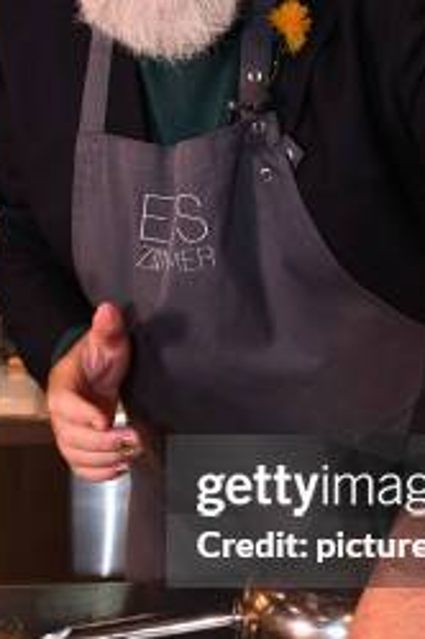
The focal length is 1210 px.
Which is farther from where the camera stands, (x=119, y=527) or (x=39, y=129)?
(x=119, y=527)

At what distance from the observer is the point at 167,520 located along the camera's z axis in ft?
5.03

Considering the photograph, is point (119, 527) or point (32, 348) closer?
point (32, 348)

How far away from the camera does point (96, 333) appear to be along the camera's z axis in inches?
42.9

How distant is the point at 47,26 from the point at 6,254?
269 mm

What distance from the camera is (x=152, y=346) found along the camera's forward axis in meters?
1.24

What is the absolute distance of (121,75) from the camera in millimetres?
1255

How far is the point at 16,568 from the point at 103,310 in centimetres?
104

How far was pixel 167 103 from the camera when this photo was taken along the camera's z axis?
49.4 inches

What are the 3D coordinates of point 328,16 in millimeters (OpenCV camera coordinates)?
(113, -294, 1152)

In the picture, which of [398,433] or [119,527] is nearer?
[398,433]

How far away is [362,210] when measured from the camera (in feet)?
3.83

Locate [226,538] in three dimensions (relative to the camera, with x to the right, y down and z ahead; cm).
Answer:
(2, 25, 138)

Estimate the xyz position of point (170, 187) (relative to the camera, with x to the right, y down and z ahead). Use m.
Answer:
(-0.04, -0.13, 1.18)

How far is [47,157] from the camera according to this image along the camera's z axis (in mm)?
1302

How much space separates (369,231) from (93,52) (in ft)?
1.17

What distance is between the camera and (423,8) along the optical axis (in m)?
1.07

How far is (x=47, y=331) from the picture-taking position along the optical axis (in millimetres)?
1313

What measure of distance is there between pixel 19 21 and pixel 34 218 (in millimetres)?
225

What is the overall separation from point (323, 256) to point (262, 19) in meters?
0.25

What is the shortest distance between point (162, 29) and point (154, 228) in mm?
203
